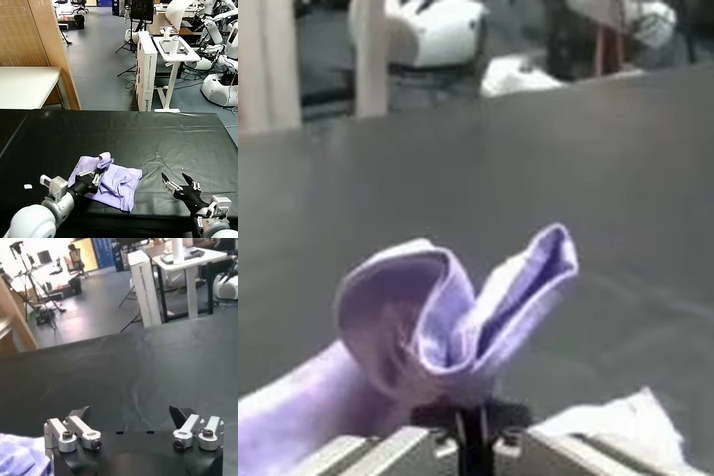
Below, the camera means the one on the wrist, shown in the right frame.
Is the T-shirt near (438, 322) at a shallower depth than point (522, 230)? Yep
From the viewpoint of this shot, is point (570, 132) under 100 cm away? Yep
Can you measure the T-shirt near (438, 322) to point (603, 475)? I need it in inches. 3.1 in
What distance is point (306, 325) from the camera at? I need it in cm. 43.7 cm
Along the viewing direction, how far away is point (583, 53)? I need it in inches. 93.5 in
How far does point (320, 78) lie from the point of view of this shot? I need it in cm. 291.4 cm
